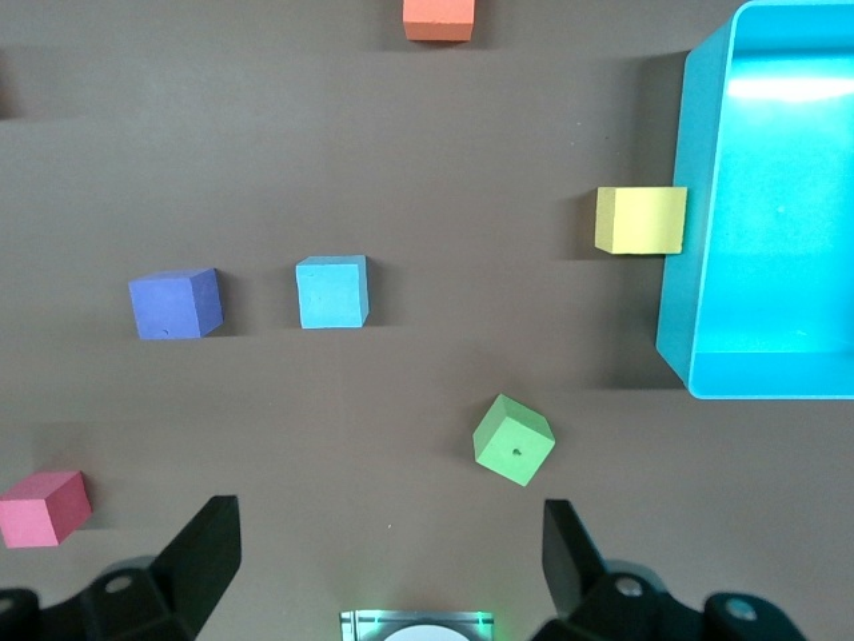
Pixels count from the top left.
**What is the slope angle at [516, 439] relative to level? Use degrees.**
Around 2°.

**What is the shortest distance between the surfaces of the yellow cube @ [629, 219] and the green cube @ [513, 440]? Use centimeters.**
Around 18 centimeters.

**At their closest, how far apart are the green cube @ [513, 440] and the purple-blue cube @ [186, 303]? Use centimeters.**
Around 29 centimeters.

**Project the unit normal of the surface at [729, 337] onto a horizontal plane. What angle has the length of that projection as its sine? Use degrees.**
Around 1°.

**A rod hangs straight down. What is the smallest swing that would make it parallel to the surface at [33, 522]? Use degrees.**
Around 83°.

